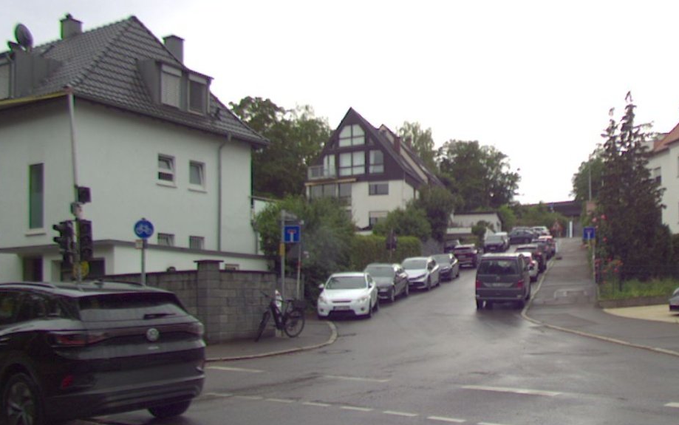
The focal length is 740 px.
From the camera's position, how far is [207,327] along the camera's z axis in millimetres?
7461

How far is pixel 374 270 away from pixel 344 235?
3.29 m

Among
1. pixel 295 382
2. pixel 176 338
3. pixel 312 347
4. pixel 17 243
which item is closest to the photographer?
pixel 176 338

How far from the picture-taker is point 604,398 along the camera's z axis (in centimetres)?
856

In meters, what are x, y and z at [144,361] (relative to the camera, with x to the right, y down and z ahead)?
(-1.71, 1.31, 6.89)

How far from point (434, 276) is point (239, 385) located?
29691 mm

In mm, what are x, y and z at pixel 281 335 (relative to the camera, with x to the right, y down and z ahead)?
(-1445, 3067, 19102)

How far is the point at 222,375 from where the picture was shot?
24.5 feet

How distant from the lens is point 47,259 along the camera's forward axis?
25225 mm

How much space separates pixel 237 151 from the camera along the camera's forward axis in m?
32.1

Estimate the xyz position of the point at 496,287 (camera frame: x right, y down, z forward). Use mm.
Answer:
(5796, 2667, 26570)

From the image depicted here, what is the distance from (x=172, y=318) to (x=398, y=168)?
6236 cm

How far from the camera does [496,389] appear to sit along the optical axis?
9840mm

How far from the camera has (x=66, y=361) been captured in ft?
23.5

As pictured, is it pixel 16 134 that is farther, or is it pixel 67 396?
pixel 16 134

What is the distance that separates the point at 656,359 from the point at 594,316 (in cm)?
1104

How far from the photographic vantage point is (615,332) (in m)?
17.9

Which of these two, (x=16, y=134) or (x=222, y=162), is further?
(x=222, y=162)

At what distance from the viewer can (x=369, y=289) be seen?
2554 centimetres

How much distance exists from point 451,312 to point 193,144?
39.2 feet

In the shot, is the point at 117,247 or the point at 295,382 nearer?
the point at 295,382

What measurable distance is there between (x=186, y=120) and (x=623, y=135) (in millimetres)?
18154

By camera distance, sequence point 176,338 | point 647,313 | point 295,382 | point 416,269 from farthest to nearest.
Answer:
point 416,269, point 647,313, point 295,382, point 176,338
